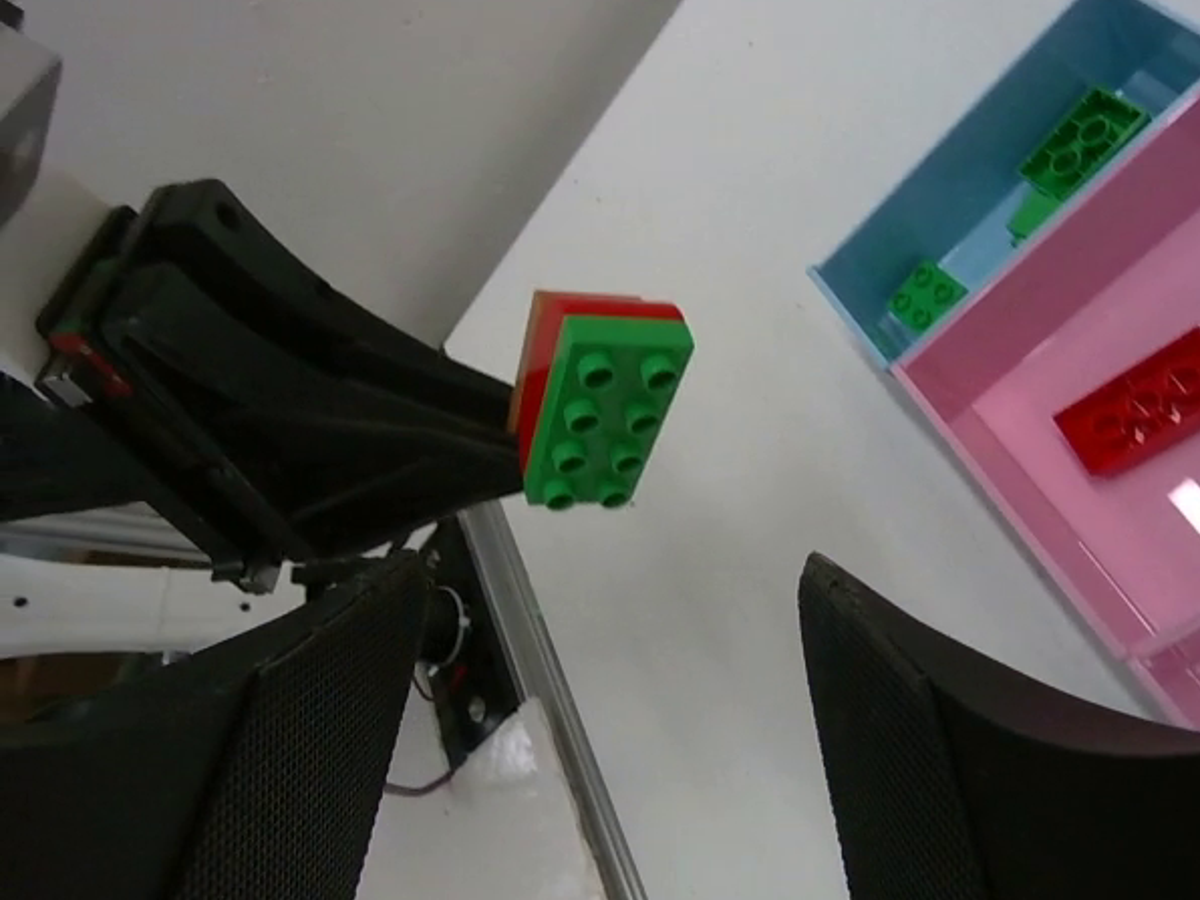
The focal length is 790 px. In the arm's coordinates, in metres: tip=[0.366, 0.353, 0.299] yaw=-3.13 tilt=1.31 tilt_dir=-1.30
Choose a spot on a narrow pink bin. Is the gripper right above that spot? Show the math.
Narrow pink bin: pixel (1170, 550)
Spot straight below the gripper: (1078, 665)
Gap right in the image ≈ 0.044 m
Gap up in the image ≈ 0.043 m
Image right, in the arm's axes = (cos(yaw), sin(yaw)) = (cos(-3.13), sin(-3.13)) = (-1.000, -0.012)
Image up, in the arm's axes = (-sin(yaw), cos(yaw)) = (0.012, -1.000)
Move = gap right × image right + gap up × image up = 0.044 × (-1.000, -0.012) + 0.043 × (0.012, -1.000) = (-0.043, -0.044) m
New position = tip + move = (0.366, 0.353) + (-0.043, -0.044) = (0.323, 0.309) m
Distance to move = √((-0.043)² + (-0.044)²) = 0.062 m
Lined up (within 0.02 m)? 0.062 ≥ 0.02, so no
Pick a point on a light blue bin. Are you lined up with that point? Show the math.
Light blue bin: pixel (1112, 41)
Spot straight below the gripper: (1078, 665)
Gap right in the image ≈ 0.068 m
Gap up in the image ≈ 0.263 m
Image right, in the arm's axes = (cos(yaw), sin(yaw)) = (cos(-3.13), sin(-3.13)) = (-1.000, -0.012)
Image up, in the arm's axes = (-sin(yaw), cos(yaw)) = (0.012, -1.000)
Move = gap right × image right + gap up × image up = 0.068 × (-1.000, -0.012) + 0.263 × (0.012, -1.000) = (-0.065, -0.264) m
New position = tip + move = (0.366, 0.353) + (-0.065, -0.264) = (0.301, 0.089) m
Distance to move = √((-0.065)² + (-0.264)²) = 0.272 m
Lined up (within 0.02 m)? 0.272 ≥ 0.02, so no
